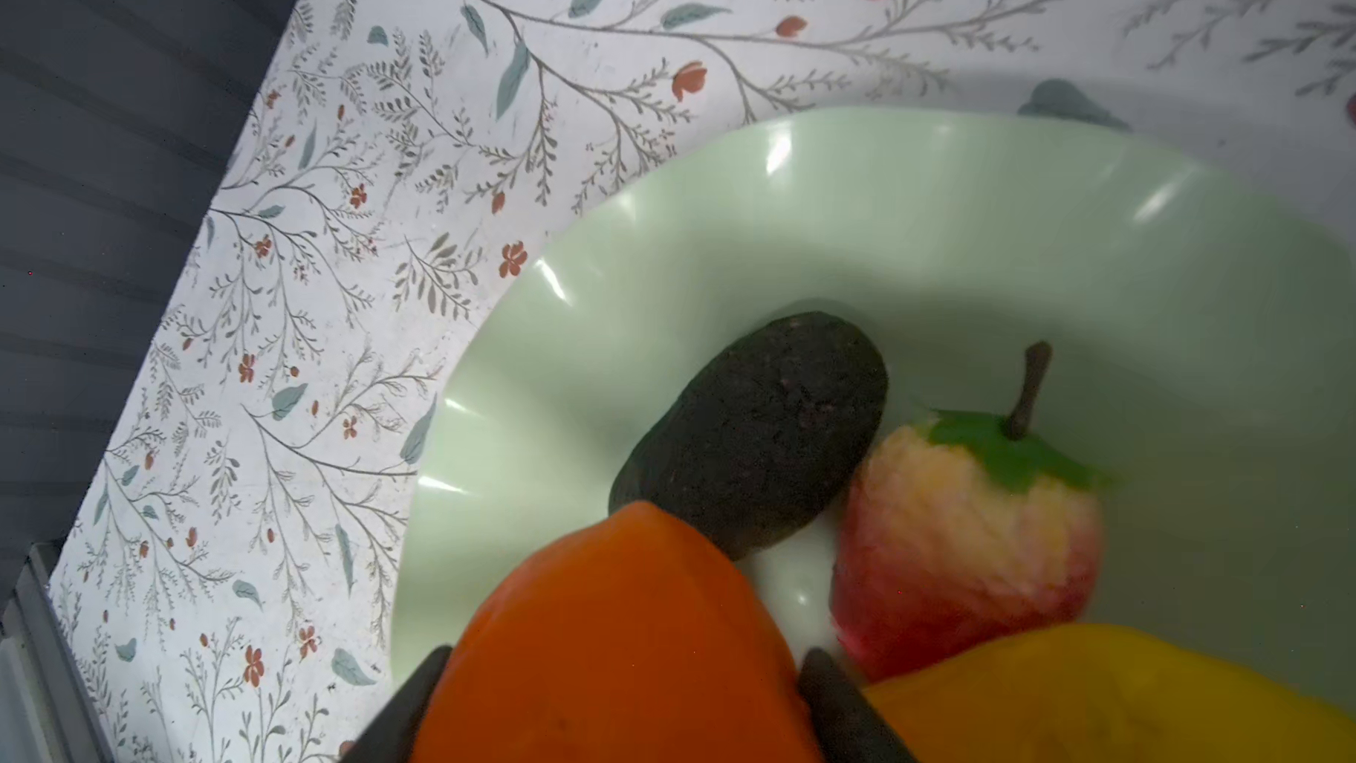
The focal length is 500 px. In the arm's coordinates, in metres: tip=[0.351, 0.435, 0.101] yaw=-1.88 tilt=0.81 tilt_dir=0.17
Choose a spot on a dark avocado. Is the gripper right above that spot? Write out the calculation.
Dark avocado: at (755, 448)
Going straight down, the gripper lands at: (626, 677)
Offset right in the picture ≈ 0.020 m
Offset up in the picture ≈ 0.043 m
Picture right, in the arm's axes = (cos(yaw), sin(yaw)) = (cos(-1.88), sin(-1.88)) = (-0.304, -0.953)
Picture up, in the arm's axes = (-sin(yaw), cos(yaw)) = (0.953, -0.304)
Move = offset right × picture right + offset up × picture up = 0.020 × (-0.304, -0.953) + 0.043 × (0.953, -0.304) = (0.035, -0.032) m
Goal = tip + move = (0.351, 0.435) + (0.035, -0.032) = (0.386, 0.403) m
Length of the move = √(0.035² + (-0.032)²) = 0.047 m
Lined up (within 0.02 m)? 0.047 ≥ 0.02, so no
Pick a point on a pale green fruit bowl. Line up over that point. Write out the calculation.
Pale green fruit bowl: at (982, 234)
Going straight down, the gripper lands at: (626, 677)
Offset right in the picture ≈ 0.073 m
Offset up in the picture ≈ 0.084 m
Picture right, in the arm's axes = (cos(yaw), sin(yaw)) = (cos(-1.88), sin(-1.88)) = (-0.304, -0.953)
Picture up, in the arm's axes = (-sin(yaw), cos(yaw)) = (0.953, -0.304)
Move = offset right × picture right + offset up × picture up = 0.073 × (-0.304, -0.953) + 0.084 × (0.953, -0.304) = (0.058, -0.095) m
Goal = tip + move = (0.351, 0.435) + (0.058, -0.095) = (0.409, 0.340) m
Length of the move = √(0.058² + (-0.095)²) = 0.111 m
Already lined up (within 0.02 m)? 0.111 ≥ 0.02, so no
